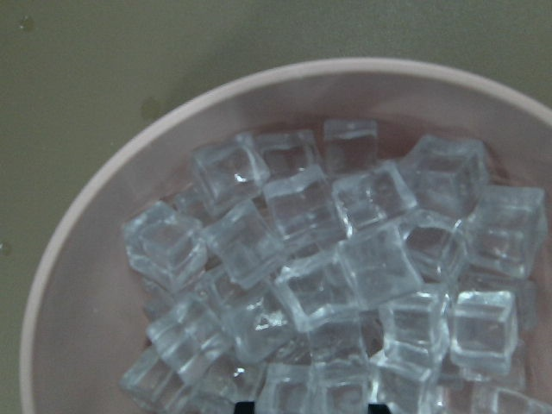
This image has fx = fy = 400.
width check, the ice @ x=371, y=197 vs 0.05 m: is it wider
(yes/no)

no

